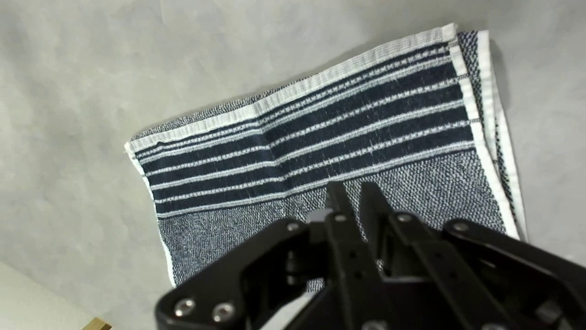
- Distance from the spot at pixel (394, 178) to the striped blue-gray terry towel at (302, 160)?
- ~99 mm
- need distance the spot at pixel (563, 113) to the spot at pixel (20, 241)
- ~863 mm
- How far from the camera would you say the striped blue-gray terry towel at (302, 160) is?
- ~370 mm
- For this photo, is the spot at pixel (563, 113) or the spot at pixel (20, 241) closer to the camera?
- the spot at pixel (563, 113)
